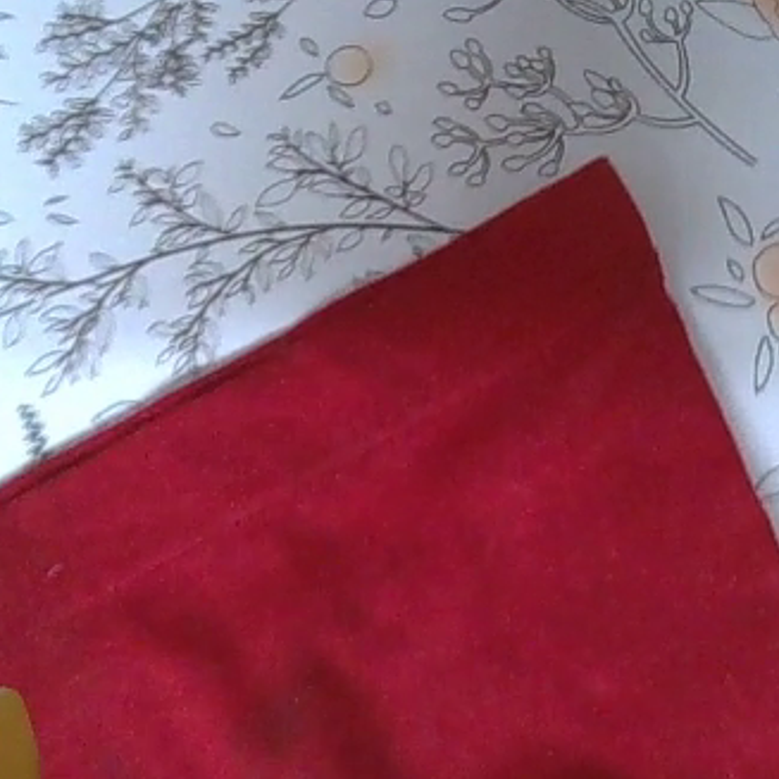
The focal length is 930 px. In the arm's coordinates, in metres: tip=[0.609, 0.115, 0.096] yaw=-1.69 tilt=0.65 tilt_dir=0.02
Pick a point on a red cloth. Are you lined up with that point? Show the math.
Red cloth: pixel (408, 637)
Where the gripper would land if lowered vertically: (481, 660)
Offset right in the picture ~ -0.013 m
Offset up in the picture ~ 0.004 m
Picture right, in the arm's axes = (cos(yaw), sin(yaw)) = (cos(-1.69), sin(-1.69)) = (-0.119, -0.993)
Picture up, in the arm's axes = (-sin(yaw), cos(yaw)) = (0.993, -0.119)
Move = offset right * picture right + offset up * picture up = -0.013 * (-0.119, -0.993) + 0.004 * (0.993, -0.119) = (0.006, 0.012) m
New position = tip + move = (0.609, 0.115) + (0.006, 0.012) = (0.615, 0.127) m
Distance to move = sqrt(0.006**2 + 0.012**2) = 0.013 m
Lined up (within 0.02 m)? 0.013 < 0.02, so yes
